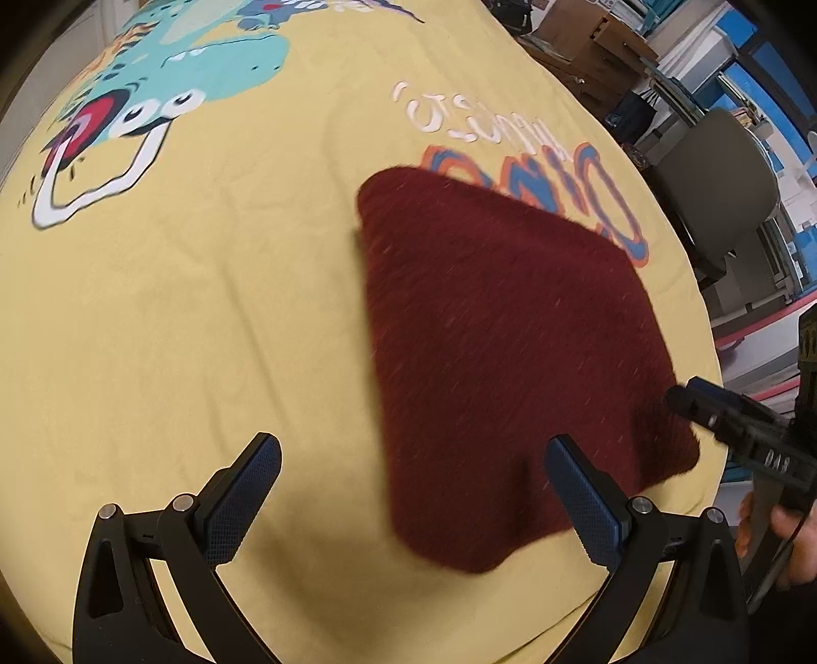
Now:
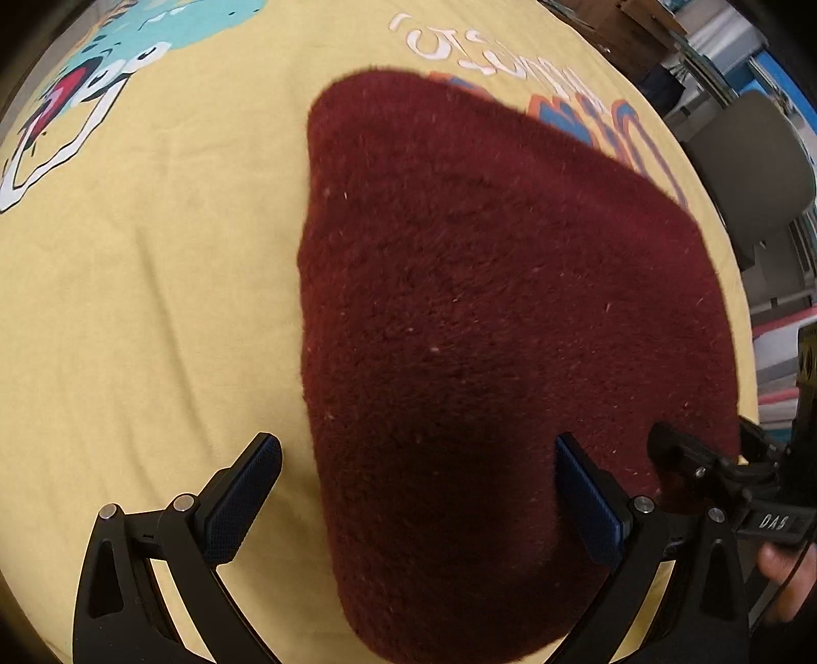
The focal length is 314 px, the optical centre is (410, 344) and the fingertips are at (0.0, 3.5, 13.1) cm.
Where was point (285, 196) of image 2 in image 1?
[336, 247]
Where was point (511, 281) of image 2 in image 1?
[498, 316]
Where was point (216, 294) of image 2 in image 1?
[292, 313]
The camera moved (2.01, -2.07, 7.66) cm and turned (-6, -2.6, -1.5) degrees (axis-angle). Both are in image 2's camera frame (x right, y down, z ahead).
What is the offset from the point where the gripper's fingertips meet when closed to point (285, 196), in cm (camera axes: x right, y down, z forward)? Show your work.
Match in image 1: (336, 247)
Lens distortion: too large to triangulate
Estimated depth ≈ 13.7 cm
Right of the camera ≈ -6.3 cm
Down from the camera ≈ -7.4 cm
Offset = (right, down, depth) − fingertips = (-6.3, -7.4, 13.7) − (0.0, 3.5, 13.1) = (-6.3, -10.9, 0.6) cm
Between the fingers? no
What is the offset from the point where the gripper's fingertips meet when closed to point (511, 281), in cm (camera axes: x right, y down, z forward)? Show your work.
Match in image 1: (498, 316)
Lens distortion: small
With the camera's turn undone = (498, 316) rotated by (6, 2.6, 1.5) degrees = (516, 284)
Disparity in x = 516 − 511 = 5 px, too small to triangulate
Estimated depth ≈ 12.5 cm
Right of the camera ≈ 4.2 cm
Down from the camera ≈ -2.6 cm
Offset = (right, down, depth) − fingertips = (4.2, -2.6, 12.5) − (0.0, 3.5, 13.1) = (4.2, -6.1, -0.6) cm
Between the fingers? no
